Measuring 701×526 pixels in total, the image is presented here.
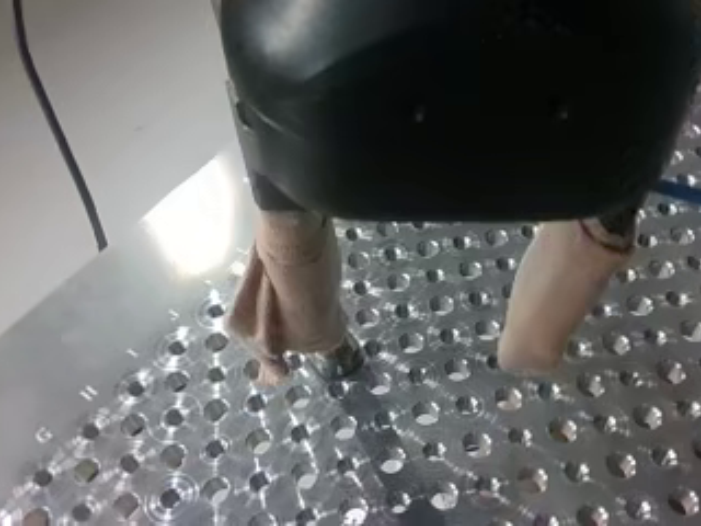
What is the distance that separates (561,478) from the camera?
0.202 metres

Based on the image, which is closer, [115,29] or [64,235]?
[64,235]

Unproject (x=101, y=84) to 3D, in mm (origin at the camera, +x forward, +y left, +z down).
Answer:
(1527, 547, -394)

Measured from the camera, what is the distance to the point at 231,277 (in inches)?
10.54

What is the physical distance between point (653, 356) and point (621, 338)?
0.012 meters

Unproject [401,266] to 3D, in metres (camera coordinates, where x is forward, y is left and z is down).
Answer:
(0.262, -0.020, 0.001)

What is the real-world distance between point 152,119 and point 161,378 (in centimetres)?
128.4

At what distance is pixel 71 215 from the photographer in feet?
4.213

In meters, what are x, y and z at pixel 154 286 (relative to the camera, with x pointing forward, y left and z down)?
(0.269, 0.077, 0.009)

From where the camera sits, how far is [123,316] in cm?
26.1

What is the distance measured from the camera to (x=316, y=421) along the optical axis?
224 mm

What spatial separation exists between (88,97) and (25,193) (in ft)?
0.944

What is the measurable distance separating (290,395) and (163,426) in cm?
4.4

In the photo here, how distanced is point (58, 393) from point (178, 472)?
58 mm

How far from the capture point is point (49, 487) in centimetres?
22.1

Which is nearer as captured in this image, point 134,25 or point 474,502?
point 474,502

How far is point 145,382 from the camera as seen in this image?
0.242 metres

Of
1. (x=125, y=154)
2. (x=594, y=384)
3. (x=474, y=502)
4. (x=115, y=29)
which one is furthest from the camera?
(x=115, y=29)

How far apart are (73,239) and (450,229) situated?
3.657 feet

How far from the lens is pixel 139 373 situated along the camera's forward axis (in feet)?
0.801

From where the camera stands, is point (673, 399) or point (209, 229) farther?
point (209, 229)

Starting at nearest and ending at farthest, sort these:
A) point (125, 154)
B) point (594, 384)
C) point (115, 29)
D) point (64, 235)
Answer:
point (594, 384)
point (64, 235)
point (125, 154)
point (115, 29)

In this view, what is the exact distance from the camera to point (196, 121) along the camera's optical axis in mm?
1413
